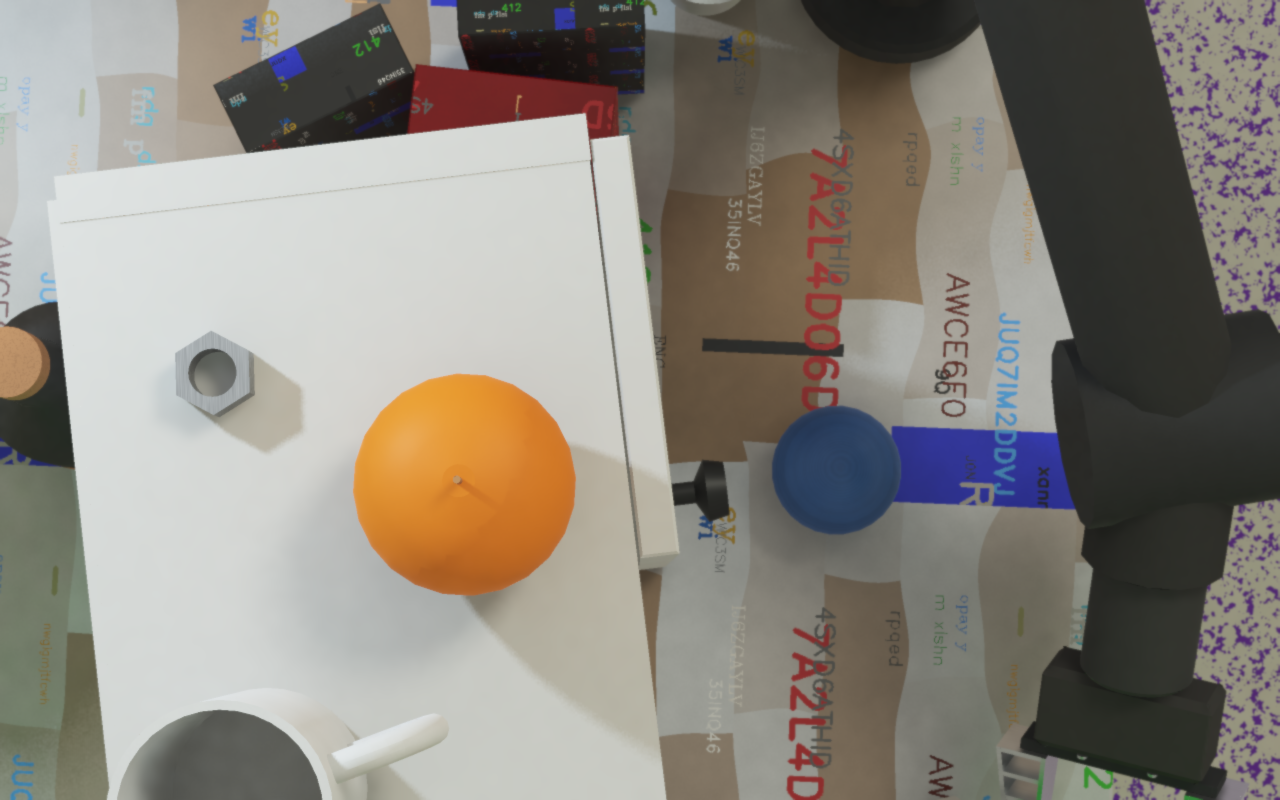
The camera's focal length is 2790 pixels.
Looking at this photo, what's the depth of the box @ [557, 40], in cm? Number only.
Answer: 134
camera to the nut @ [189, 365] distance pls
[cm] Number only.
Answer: 98
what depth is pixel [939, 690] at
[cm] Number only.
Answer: 147
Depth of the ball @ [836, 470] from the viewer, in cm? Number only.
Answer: 141
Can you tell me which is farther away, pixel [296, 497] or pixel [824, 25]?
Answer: pixel [824, 25]
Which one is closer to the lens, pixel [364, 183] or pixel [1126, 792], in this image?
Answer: pixel [364, 183]
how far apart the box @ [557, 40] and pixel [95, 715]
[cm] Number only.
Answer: 44
